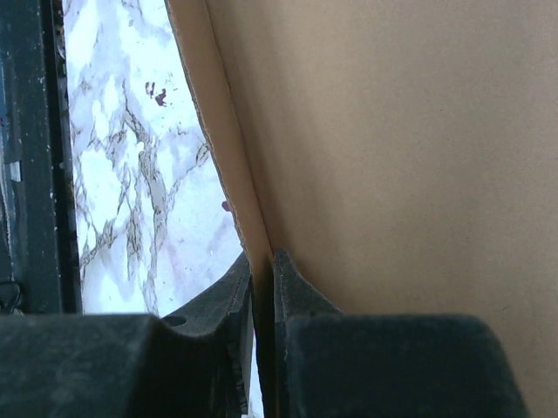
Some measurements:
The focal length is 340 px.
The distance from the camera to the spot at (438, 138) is 0.129m.
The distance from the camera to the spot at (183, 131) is 0.194m.
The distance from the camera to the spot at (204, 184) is 0.189m.
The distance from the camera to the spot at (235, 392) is 0.087m.
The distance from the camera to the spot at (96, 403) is 0.030m.
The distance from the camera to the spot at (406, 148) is 0.134m.
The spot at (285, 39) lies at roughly 0.156m from the camera.
